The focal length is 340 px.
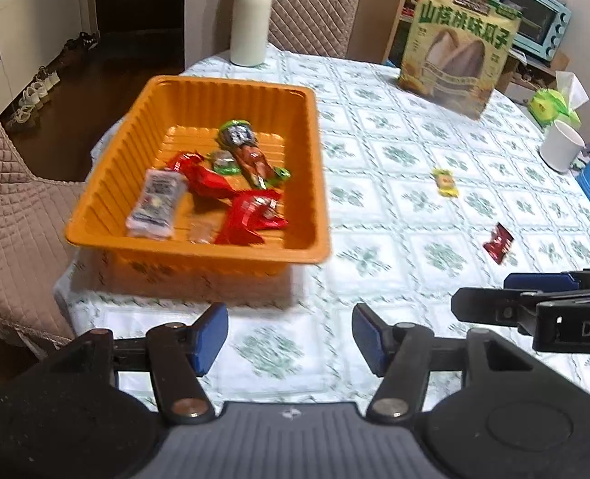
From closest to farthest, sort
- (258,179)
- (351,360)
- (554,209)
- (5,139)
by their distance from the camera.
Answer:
(351,360), (258,179), (554,209), (5,139)

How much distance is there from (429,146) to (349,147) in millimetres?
140

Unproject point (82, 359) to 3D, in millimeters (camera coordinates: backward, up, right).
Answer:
(-77, -34, -59)

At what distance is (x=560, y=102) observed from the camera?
0.619m

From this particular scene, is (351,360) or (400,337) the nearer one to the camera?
(400,337)

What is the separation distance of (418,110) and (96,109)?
181.9 centimetres

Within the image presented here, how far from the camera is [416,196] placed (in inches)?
16.11

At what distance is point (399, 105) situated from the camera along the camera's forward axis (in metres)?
0.559

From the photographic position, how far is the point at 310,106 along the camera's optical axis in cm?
38.3

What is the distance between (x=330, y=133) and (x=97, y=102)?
186.4cm

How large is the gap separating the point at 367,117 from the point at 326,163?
158 mm

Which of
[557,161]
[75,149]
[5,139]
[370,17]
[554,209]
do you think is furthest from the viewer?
[75,149]

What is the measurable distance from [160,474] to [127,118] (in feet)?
1.197

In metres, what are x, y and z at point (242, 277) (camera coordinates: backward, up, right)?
(-0.304, -0.034, -0.047)

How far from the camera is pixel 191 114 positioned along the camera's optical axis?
1.357 feet

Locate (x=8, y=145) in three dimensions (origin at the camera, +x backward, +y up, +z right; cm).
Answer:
(-60.7, 22.8, -71.6)

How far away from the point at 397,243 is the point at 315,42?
1052mm

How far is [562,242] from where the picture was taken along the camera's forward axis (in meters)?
0.410

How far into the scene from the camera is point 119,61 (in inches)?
80.16

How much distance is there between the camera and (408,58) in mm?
549

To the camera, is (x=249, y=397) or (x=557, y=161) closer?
(x=249, y=397)

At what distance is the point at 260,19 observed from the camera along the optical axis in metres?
0.503
